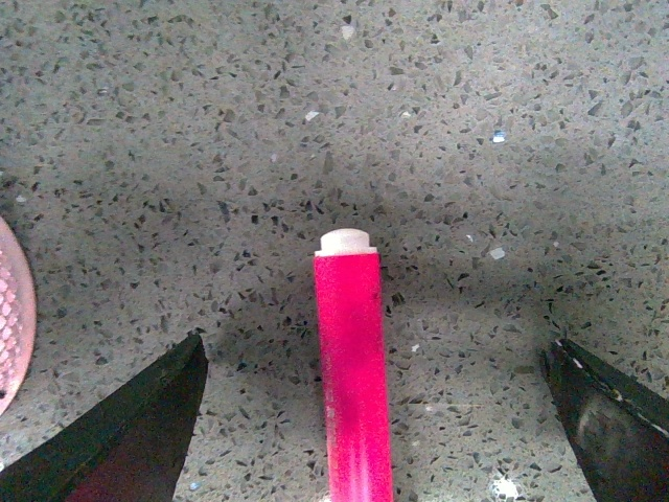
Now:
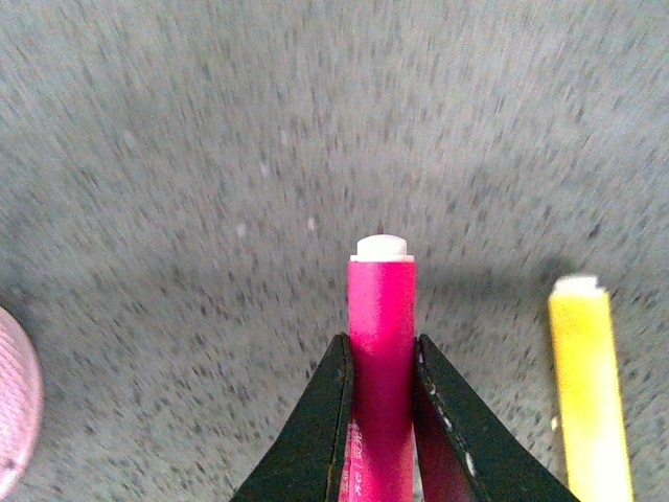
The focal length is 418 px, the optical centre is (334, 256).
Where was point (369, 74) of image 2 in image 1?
out of view
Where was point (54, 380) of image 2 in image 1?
[53, 293]
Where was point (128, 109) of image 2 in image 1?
out of view
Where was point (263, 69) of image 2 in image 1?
out of view
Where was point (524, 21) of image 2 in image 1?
out of view
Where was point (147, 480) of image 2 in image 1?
hidden
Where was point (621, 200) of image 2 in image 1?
out of view
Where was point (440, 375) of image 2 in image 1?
on the gripper
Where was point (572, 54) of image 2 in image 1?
out of view
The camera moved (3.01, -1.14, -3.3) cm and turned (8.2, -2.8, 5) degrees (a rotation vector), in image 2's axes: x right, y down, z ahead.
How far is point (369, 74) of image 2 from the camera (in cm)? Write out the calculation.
Same point in image 1: out of view, so can't triangulate
Depth by eye ≈ 15.9 cm
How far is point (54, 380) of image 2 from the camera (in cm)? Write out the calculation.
Same point in image 1: (53, 293)
Lens distortion: small
With the camera's turn undone = (53, 293) rotated by (-8.2, 2.8, -5) degrees = (81, 376)
Parallax in x = 81 - 54 = 27 px
Pixels from centre = 81 - 334 = -253 px
Depth = (focal length · move right - pixels from centre · move ahead) / parallax = (418 · 3.01 - (-253) · (-3.3)) / 27 = (1258.18 - 834.9) / 27 = 423.28 / 27 = 15.7 cm
